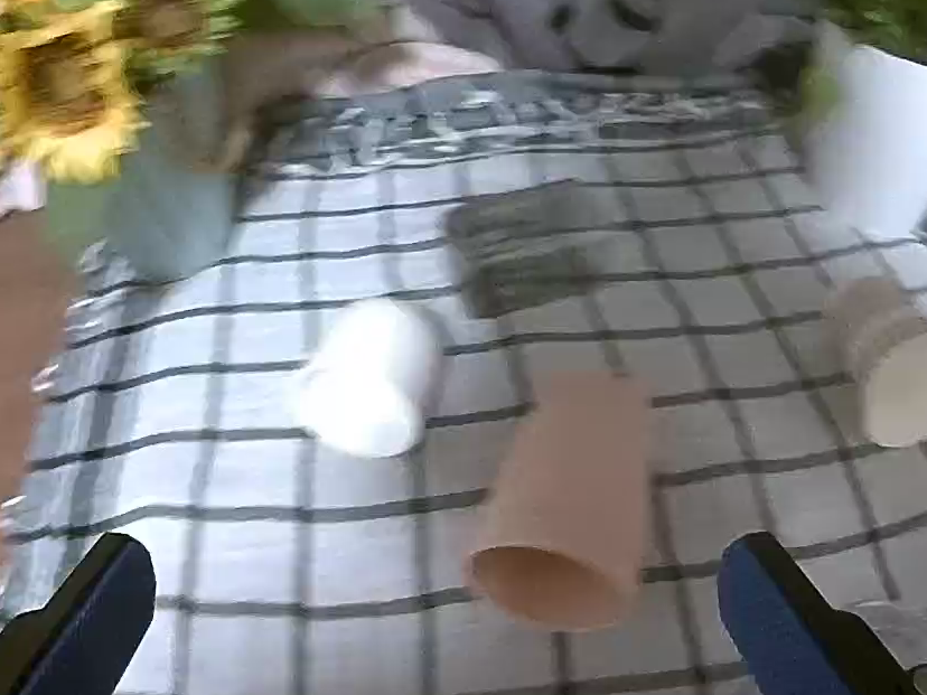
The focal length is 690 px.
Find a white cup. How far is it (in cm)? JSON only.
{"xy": [372, 378], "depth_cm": 32.7}
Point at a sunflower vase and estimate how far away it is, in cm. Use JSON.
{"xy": [109, 87], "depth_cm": 29.7}
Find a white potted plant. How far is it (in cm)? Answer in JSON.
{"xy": [904, 110], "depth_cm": 37.0}
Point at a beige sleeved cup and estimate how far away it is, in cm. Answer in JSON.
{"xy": [898, 362], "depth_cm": 30.1}
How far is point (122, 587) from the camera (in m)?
0.093
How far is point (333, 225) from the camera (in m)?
0.514
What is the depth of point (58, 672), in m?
0.073
